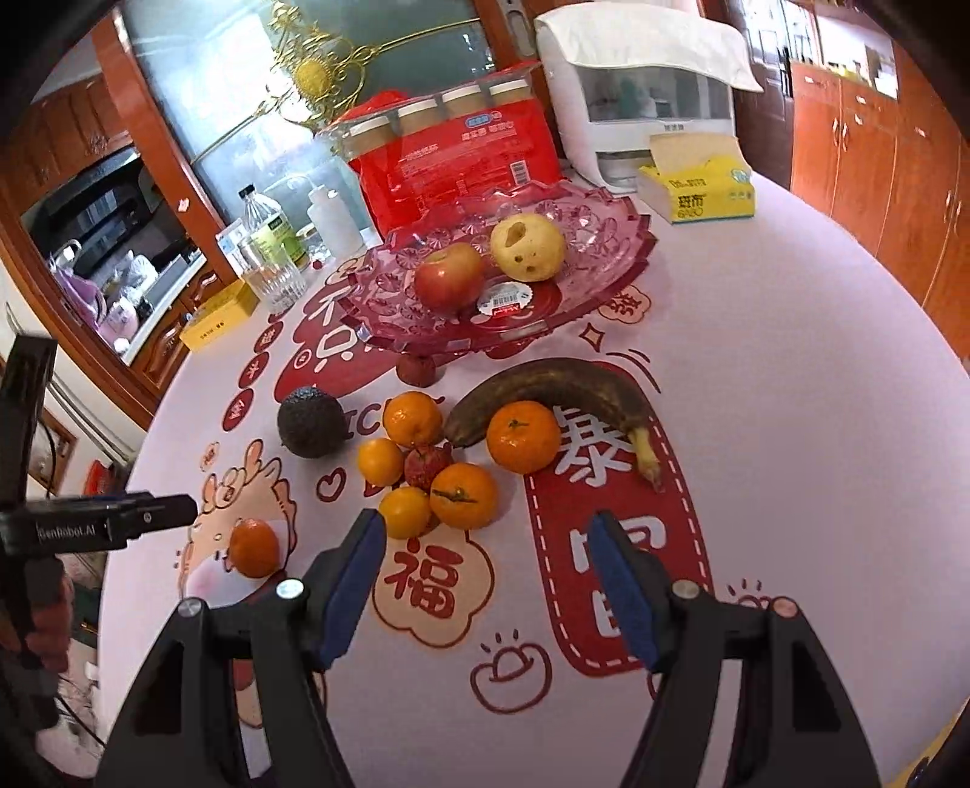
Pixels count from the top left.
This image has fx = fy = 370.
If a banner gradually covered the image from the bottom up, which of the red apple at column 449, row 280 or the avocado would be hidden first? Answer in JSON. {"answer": "the avocado"}
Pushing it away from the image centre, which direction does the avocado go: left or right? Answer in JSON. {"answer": "left"}
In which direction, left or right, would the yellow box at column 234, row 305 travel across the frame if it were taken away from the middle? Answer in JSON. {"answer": "left"}
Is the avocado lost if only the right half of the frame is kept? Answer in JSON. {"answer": "yes"}
